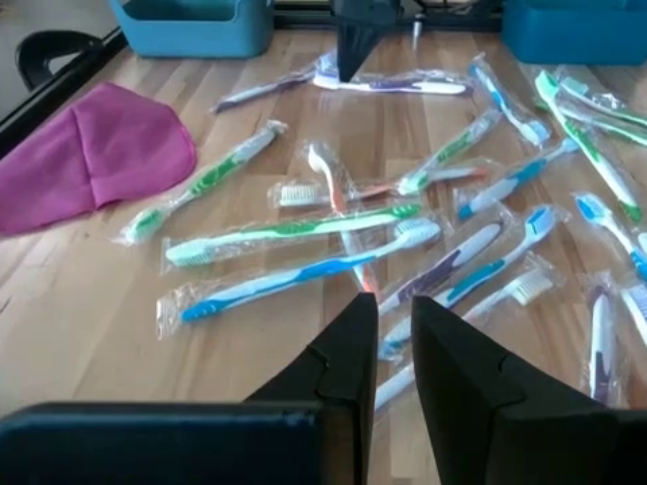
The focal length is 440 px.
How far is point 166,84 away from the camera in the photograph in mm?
545

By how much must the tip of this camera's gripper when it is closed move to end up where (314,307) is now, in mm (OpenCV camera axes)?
(-23, 22, 179)

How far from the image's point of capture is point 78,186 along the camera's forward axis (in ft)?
1.281

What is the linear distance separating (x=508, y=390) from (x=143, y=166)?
16.15 inches

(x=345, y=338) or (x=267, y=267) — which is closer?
(x=345, y=338)

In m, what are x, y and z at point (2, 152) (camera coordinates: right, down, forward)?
(-0.308, -0.086, 0.441)

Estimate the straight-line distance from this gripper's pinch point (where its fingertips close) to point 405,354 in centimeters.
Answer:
15.5

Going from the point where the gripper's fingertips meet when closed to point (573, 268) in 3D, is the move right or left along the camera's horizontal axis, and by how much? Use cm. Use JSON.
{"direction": "right", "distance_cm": 16.0}

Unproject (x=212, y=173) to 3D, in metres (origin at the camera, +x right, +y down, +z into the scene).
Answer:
(-0.097, -0.061, 0.395)

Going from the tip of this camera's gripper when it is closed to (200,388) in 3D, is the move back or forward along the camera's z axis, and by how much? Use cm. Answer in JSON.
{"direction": "forward", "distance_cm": 14.2}

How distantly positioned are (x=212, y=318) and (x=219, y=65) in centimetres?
41.3

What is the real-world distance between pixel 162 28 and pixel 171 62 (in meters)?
0.041

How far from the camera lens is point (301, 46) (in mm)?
622

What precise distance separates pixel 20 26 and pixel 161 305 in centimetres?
413.5

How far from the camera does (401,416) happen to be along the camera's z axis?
0.230 meters

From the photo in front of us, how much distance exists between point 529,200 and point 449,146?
8.8 centimetres

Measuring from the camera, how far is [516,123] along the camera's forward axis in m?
0.437

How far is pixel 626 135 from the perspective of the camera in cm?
41.2

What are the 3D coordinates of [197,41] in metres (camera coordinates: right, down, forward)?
(-0.162, -0.261, 0.579)

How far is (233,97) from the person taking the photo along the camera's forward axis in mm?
501

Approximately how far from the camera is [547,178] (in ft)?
1.229

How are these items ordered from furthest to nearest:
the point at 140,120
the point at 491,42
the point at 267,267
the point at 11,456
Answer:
the point at 491,42 > the point at 140,120 > the point at 267,267 > the point at 11,456

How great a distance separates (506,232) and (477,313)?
0.271ft

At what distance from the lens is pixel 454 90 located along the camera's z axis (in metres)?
0.500

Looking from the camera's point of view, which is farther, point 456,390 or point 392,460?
point 392,460

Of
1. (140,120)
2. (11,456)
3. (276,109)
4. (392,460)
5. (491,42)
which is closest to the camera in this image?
(11,456)

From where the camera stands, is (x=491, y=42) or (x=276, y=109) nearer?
(x=276, y=109)
